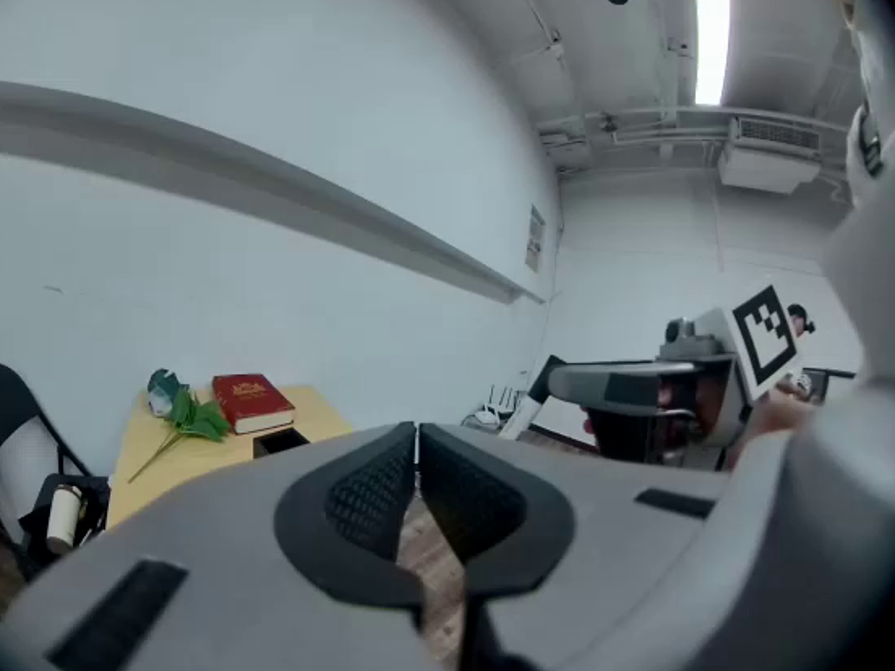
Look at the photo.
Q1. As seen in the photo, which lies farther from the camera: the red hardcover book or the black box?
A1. The red hardcover book is further.

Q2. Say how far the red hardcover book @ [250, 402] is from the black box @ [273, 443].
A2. Somewhere around 26.8 cm.

